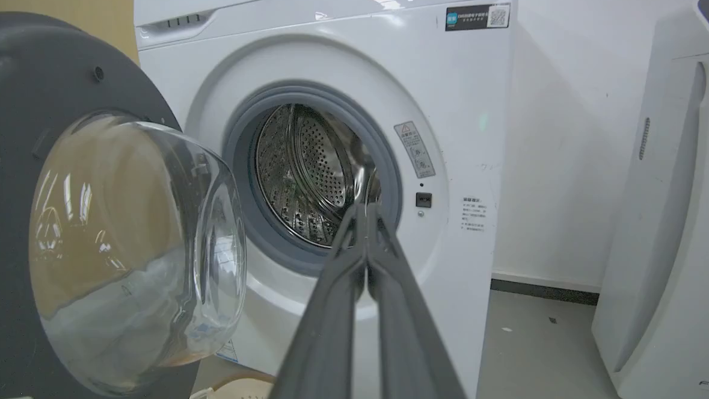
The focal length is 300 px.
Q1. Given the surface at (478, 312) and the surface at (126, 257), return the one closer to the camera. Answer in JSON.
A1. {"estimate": "surface at (126, 257)"}

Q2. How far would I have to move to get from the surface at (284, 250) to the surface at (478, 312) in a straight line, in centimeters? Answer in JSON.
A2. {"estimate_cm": 35}

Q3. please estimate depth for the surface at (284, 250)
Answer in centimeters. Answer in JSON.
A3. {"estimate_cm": 57}

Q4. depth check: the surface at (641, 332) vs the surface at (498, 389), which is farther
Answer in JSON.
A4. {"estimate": "surface at (498, 389)"}

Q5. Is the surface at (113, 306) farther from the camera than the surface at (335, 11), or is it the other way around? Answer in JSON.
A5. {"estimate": "surface at (335, 11)"}

